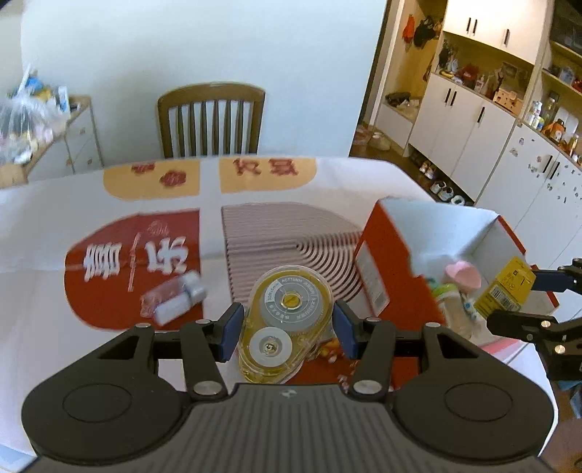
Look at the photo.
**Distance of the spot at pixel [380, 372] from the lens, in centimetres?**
6.5 centimetres.

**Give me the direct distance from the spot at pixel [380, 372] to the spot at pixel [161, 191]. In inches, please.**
19.4 inches.

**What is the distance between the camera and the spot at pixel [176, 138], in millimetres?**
1055 millimetres.

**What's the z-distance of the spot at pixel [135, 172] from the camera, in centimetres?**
48.5 centimetres.

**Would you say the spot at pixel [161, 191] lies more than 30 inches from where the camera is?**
No.

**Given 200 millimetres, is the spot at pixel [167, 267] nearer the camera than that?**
No.

